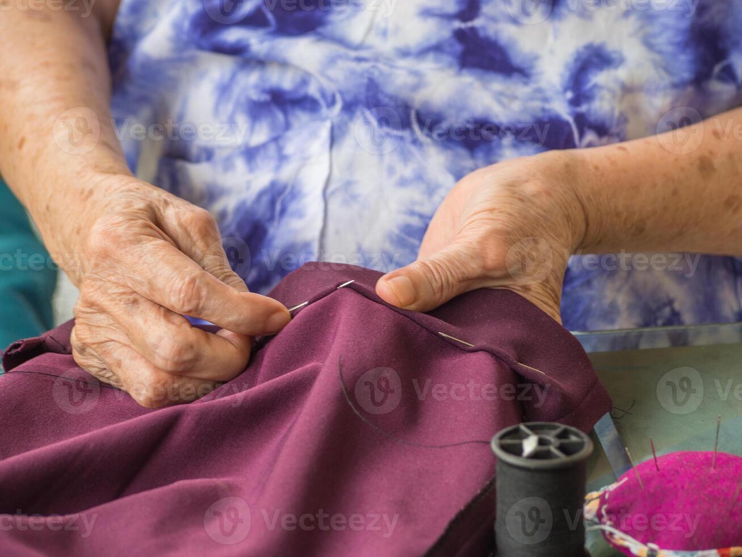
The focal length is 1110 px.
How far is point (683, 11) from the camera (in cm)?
63.0
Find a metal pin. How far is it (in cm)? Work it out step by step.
Location: (716, 442)
Endpoints: (712, 469), (720, 414)
Span in pixels = sqrt((720 - 712)^2 + (469 - 414)^2) = 56 px
True span: about 2.2 cm
Depth = focal length * true span / span in pixels = 1110 * 2.2 / 56 = 43.6 cm
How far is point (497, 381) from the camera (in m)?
0.46
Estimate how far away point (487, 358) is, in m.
0.47
